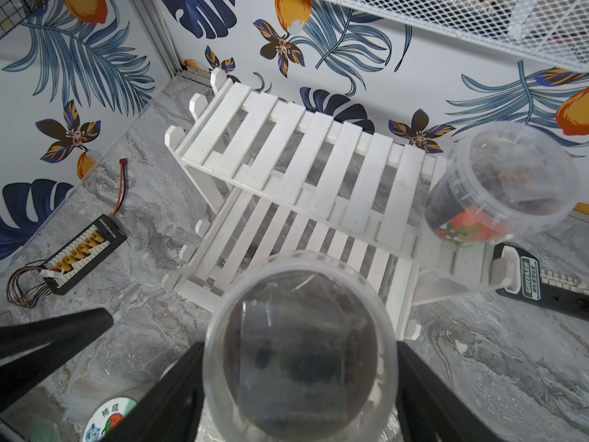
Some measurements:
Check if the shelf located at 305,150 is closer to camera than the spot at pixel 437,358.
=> yep
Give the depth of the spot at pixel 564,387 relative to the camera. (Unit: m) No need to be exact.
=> 0.40 meters
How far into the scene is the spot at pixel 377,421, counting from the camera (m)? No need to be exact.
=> 0.08 meters
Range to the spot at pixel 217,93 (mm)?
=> 267 millimeters
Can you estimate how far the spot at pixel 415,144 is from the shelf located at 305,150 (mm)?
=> 455 millimeters
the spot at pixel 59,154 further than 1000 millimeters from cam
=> nope
